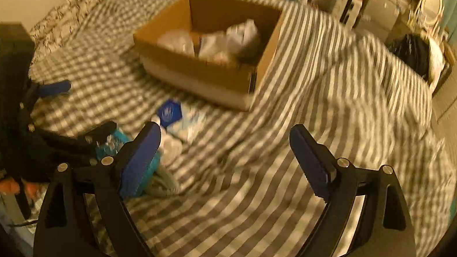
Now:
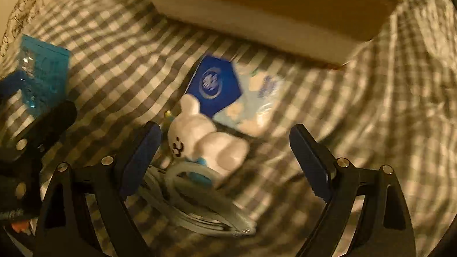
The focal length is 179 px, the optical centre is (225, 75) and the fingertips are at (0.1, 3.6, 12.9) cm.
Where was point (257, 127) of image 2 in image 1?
[187, 136]
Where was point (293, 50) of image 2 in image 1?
[216, 100]
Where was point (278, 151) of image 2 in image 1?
[199, 152]
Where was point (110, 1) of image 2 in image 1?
[116, 56]
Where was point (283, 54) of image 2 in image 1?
[211, 102]
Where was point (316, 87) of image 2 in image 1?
[227, 121]
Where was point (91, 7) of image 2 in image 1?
[105, 58]
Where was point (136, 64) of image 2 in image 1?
[130, 99]
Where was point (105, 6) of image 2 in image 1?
[113, 59]
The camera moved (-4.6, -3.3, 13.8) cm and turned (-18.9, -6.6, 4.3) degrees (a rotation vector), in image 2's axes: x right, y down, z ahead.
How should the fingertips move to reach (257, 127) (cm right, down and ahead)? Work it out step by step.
In image 1: (187, 136)
Lens distortion: too large to triangulate
Depth by eye ~ 12.9 cm
Right of the camera ~ 2.4 cm
Down from the camera ~ 3.9 cm
Offset = (right, down, depth) - fingertips = (2.4, 3.9, 12.9) - (0.1, 3.6, 12.9) = (2.3, 0.3, 0.0) cm
Between the fingers? maybe
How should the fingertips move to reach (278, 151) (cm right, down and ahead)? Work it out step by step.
In image 1: (199, 152)
Lens distortion: large, but it mostly cancels out here
Corrected for the turn = (199, 152) rotated by (18.9, 6.6, -4.3) degrees = (224, 89)
Shift in y = 89 - 151 = -62 px
Pixels from centre = 89 - 75 = 14 px
Depth = (focal length * move down - pixels from centre * move ahead) / shift = (179 * (-3.3) - 14 * 13.8) / (-62) = (-590.7 - 193.2) / (-62) = -783.9 / (-62) = 12.6 cm
Right of the camera ~ 4.1 cm
Down from the camera ~ 6.0 cm
Offset = (right, down, depth) - fingertips = (4.1, 6.0, 12.6) - (0.1, 3.6, 12.9) = (4.0, 2.4, -0.3) cm
Between the fingers? no
